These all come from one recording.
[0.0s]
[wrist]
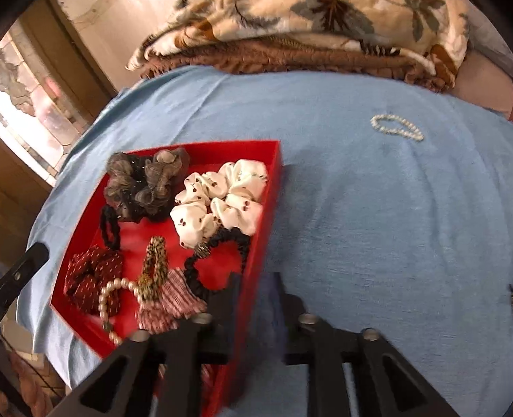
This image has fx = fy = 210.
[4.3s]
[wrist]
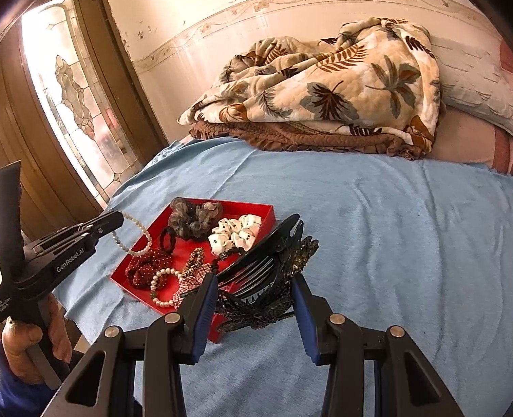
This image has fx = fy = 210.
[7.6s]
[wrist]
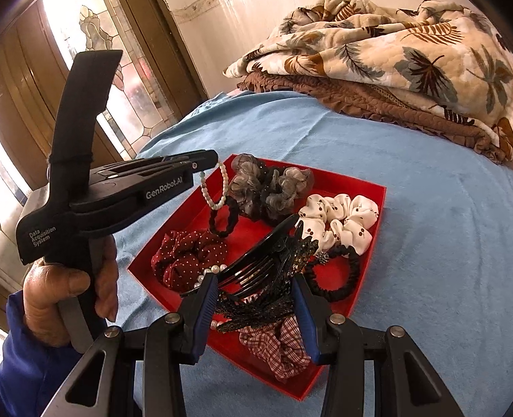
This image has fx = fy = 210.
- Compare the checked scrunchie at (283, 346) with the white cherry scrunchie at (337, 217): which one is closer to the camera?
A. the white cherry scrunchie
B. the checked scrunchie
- B.
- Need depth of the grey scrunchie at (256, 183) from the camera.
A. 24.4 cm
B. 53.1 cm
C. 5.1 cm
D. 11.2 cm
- A.
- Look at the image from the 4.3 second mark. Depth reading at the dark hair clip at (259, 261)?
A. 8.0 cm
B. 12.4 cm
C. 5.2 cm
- B.
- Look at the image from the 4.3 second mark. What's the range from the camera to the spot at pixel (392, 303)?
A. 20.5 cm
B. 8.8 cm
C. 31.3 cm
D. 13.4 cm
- A.
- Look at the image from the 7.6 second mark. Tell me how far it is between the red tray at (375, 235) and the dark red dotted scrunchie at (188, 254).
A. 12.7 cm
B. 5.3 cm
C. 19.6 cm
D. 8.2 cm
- C.
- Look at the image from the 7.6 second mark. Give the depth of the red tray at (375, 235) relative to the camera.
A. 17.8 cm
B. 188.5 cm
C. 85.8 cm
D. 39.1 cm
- A.
